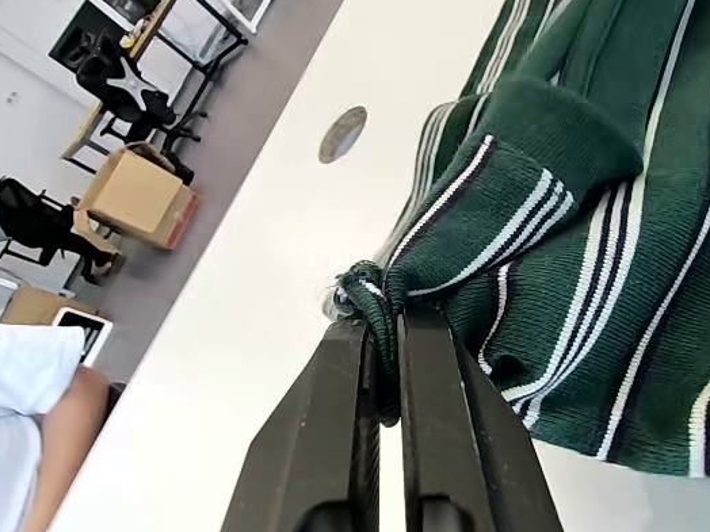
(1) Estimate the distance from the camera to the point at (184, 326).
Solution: 394 mm
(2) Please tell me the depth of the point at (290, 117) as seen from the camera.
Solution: 463 mm
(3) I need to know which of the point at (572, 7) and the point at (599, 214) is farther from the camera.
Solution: the point at (572, 7)
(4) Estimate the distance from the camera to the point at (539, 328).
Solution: 86 mm
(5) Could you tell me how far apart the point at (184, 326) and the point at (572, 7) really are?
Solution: 375 mm
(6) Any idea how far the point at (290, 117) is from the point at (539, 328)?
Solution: 430 mm
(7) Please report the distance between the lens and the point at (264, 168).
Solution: 445 mm
